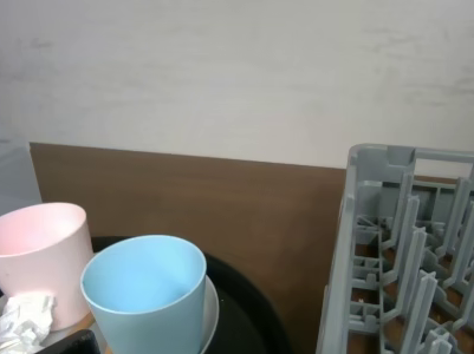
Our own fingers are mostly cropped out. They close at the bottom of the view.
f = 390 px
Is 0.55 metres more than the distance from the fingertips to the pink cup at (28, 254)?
Yes
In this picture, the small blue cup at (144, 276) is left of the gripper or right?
Left
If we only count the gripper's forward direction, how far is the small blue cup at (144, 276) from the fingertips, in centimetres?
About 16.0 centimetres
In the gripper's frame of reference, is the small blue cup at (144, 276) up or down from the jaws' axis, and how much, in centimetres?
Down by 8.7 centimetres
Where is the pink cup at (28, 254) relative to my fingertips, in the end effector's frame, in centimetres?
Left by 17.2 centimetres / down by 6.3 centimetres / forward by 15.0 centimetres
